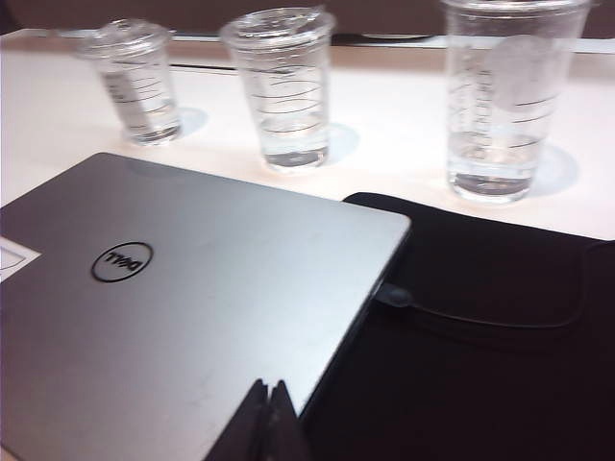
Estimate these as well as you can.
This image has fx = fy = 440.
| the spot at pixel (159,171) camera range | 390 mm |
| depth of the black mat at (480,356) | 225 mm |
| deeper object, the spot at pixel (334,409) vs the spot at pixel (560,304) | the spot at pixel (560,304) |
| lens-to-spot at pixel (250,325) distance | 236 mm |
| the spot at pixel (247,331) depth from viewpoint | 233 mm |
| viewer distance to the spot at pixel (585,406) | 200 mm |
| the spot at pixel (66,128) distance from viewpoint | 550 mm |
